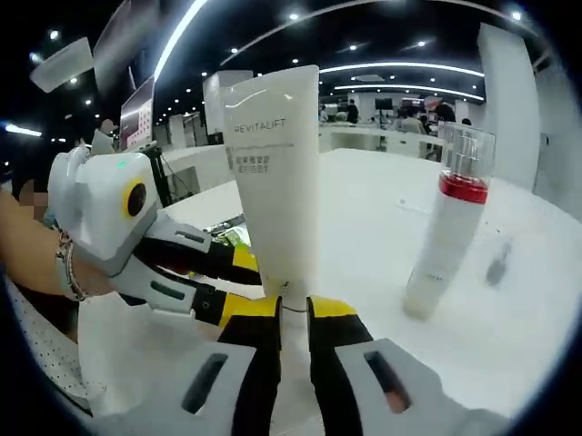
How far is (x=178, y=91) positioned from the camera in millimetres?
3913

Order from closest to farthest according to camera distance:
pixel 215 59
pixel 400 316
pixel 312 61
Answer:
pixel 400 316 → pixel 215 59 → pixel 312 61

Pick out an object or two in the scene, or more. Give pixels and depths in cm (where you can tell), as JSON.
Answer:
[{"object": "table", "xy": [536, 318]}, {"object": "Revitalift tube", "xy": [275, 173], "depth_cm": 8.5}]

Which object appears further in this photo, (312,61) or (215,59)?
(312,61)

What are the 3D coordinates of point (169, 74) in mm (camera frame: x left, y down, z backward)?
(2951, -3308, -2887)

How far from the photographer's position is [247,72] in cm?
404.8

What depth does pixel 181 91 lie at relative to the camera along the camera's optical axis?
13.023 feet

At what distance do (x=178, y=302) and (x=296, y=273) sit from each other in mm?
83

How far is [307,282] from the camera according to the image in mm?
116

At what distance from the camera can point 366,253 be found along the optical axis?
0.786ft

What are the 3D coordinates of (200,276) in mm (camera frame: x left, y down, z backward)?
(122, 81, -218)

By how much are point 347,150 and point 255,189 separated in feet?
3.167

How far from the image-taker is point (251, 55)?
3.300 metres

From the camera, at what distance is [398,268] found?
0.675 ft

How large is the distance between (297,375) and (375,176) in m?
0.531

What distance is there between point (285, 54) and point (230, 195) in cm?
481.5

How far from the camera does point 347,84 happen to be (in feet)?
15.407

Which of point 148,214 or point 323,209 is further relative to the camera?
point 323,209
